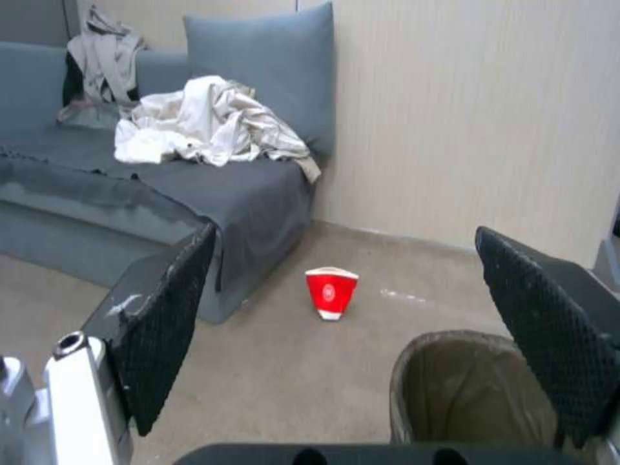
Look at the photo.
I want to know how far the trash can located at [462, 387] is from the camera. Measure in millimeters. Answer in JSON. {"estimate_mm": 451}
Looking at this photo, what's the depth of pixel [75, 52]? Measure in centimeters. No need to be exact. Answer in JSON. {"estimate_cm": 149}
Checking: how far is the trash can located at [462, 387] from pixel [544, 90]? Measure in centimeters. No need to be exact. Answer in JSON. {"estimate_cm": 107}
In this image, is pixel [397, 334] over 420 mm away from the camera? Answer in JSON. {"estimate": true}
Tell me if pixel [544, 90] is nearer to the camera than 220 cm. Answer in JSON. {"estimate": true}
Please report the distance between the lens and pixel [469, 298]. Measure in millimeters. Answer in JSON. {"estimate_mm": 1035}
